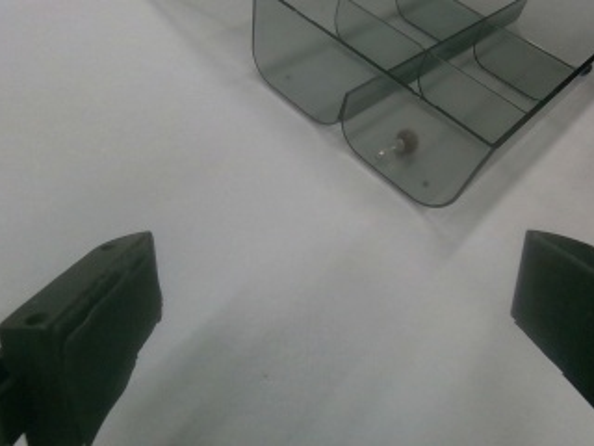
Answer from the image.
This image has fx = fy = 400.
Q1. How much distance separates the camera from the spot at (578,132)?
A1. 22.2 cm

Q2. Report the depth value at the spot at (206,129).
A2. 18.1 cm

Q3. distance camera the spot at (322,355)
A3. 13.2 cm

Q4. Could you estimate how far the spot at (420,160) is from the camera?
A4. 15.9 cm

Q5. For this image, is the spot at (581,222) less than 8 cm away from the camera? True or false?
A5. False

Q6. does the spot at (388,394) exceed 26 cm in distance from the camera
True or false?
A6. False

